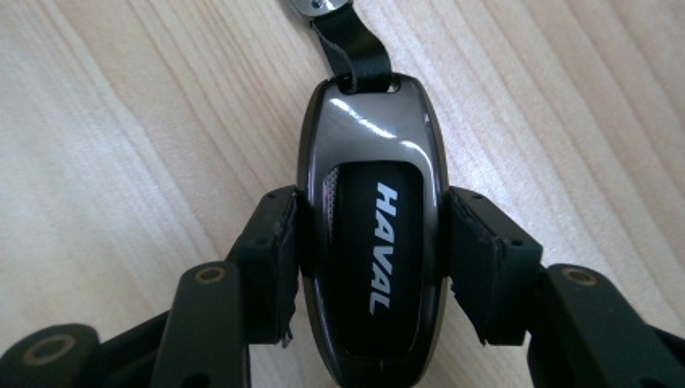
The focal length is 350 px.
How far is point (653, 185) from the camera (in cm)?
10.6
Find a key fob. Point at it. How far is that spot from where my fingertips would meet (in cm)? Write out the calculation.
Where the fingertips would meet: at (369, 214), depth ≈ 11.2 cm
Key fob: at (372, 172), depth ≈ 8.2 cm
Forward = object depth − fingertip depth = 8.2 − 11.2 = -3.0 cm
Right of the fingertips ≈ -0.2 cm
Down from the fingertips ≈ -1.2 cm
Straight-line distance = √(forward² + right² + down²) = √((-3.0)² + (-0.2)² + (-1.2)²) = 3.2 cm
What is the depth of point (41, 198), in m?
0.114
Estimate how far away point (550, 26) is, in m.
0.105
